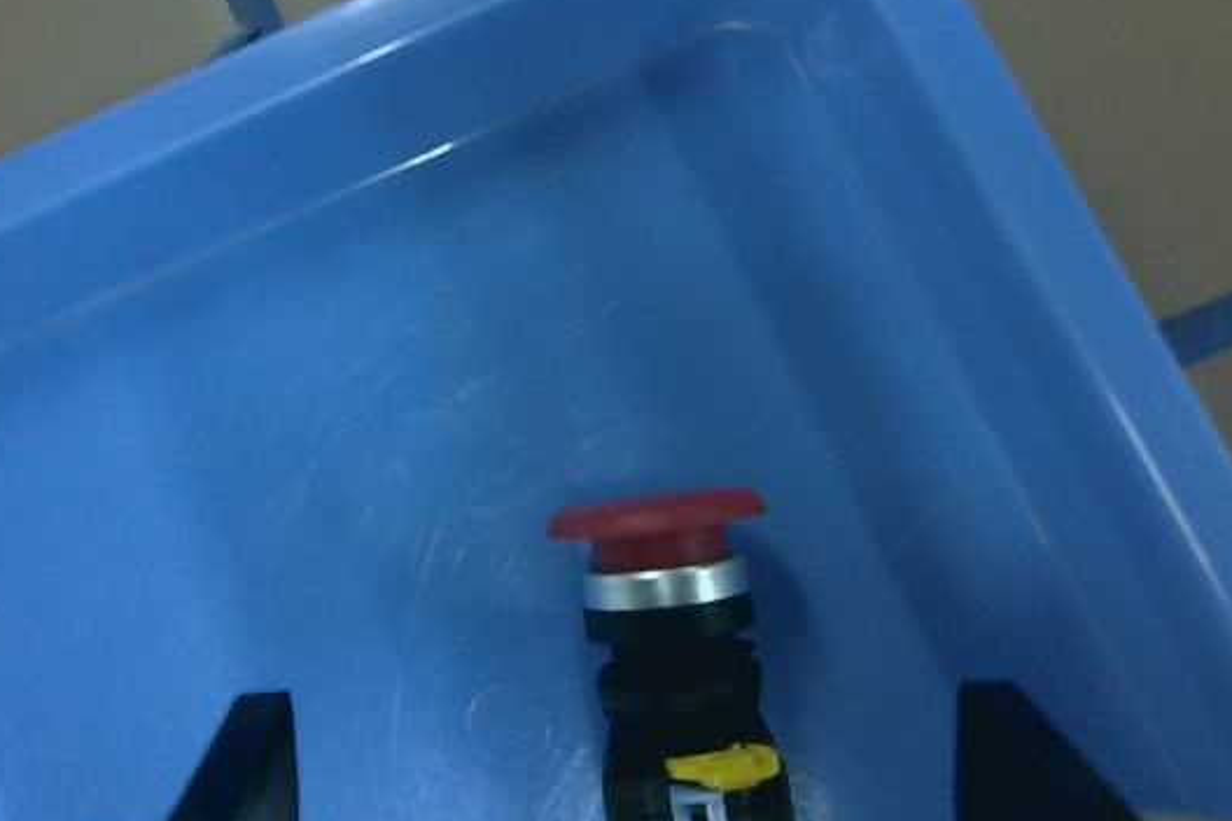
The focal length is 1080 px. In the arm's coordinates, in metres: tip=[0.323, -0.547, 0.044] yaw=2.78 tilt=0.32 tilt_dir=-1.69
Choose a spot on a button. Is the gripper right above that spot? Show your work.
Button: pixel (668, 630)
Where the gripper would land: (619, 693)
Error right in the image ≈ 0.008 m
Error up in the image ≈ 0.010 m
Image right, in the arm's axes = (cos(yaw), sin(yaw)) = (cos(2.78), sin(2.78)) = (-0.935, 0.354)
Image up, in the arm's axes = (-sin(yaw), cos(yaw)) = (-0.354, -0.935)
Move = error right × image right + error up × image up = 0.008 × (-0.935, 0.354) + 0.010 × (-0.354, -0.935) = (-0.011, -0.007) m
Target = tip + move = (0.323, -0.547) + (-0.011, -0.007) = (0.312, -0.554) m
Distance to move = √((-0.011)² + (-0.007)²) = 0.013 m
Lined up (within 0.02 m)? 0.013 < 0.02, so yes
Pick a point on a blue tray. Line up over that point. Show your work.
Blue tray: pixel (365, 66)
Where the gripper would land: (619, 693)
Error right in the image ≈ -0.044 m
Error up in the image ≈ 0.114 m
Image right, in the arm's axes = (cos(yaw), sin(yaw)) = (cos(2.78), sin(2.78)) = (-0.935, 0.354)
Image up, in the arm's axes = (-sin(yaw), cos(yaw)) = (-0.354, -0.935)
Move = error right × image right + error up × image up = -0.044 × (-0.935, 0.354) + 0.114 × (-0.354, -0.935) = (0.001, -0.122) m
Target = tip + move = (0.323, -0.547) + (0.001, -0.122) = (0.324, -0.669) m
Distance to move = √(0.001² + (-0.122)²) = 0.122 m
Lined up before moving (within 0.02 m)? 0.122 ≥ 0.02, so no
